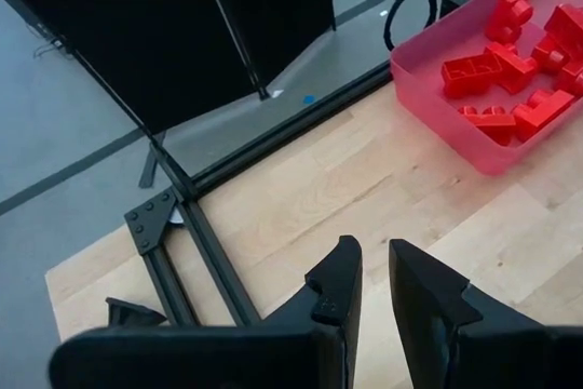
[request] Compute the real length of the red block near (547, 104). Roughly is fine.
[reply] 69 mm.
